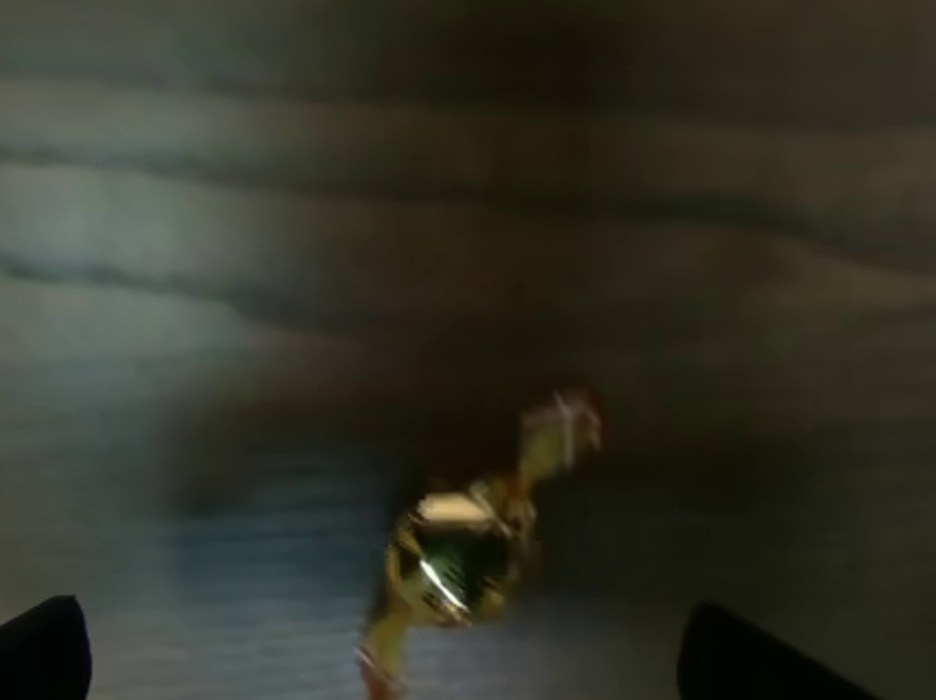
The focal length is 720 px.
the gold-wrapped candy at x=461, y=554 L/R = right
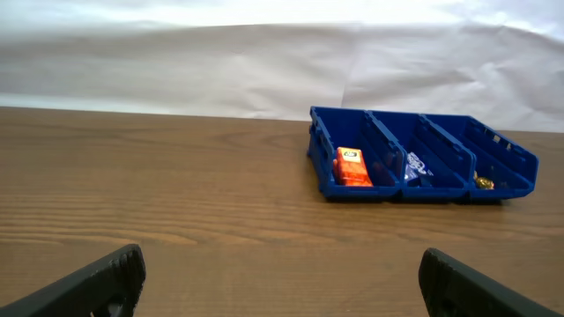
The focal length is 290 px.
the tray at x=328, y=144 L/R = right
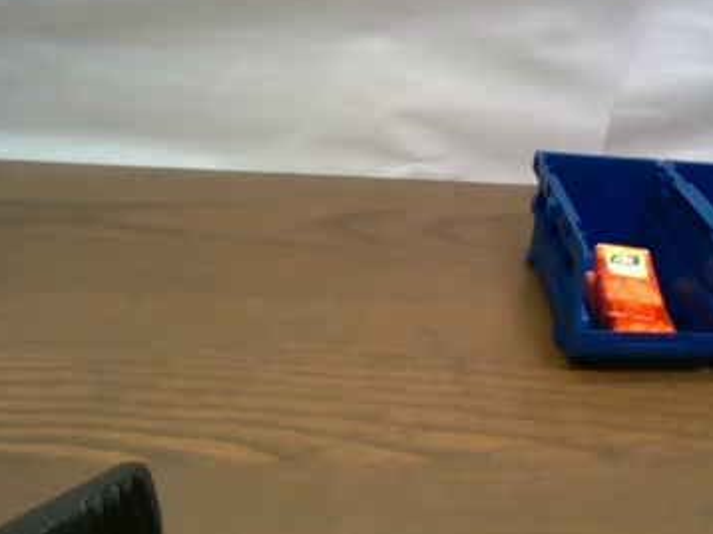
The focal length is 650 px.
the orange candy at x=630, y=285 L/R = right
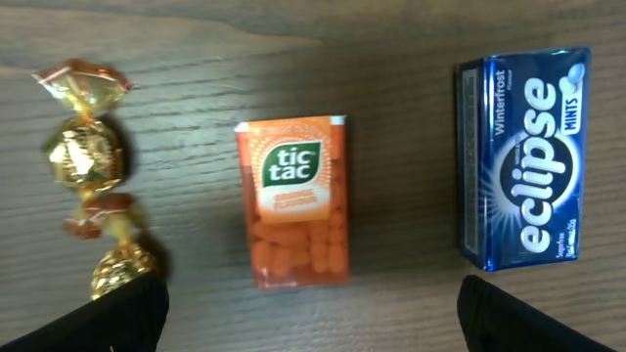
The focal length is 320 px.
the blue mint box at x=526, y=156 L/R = right
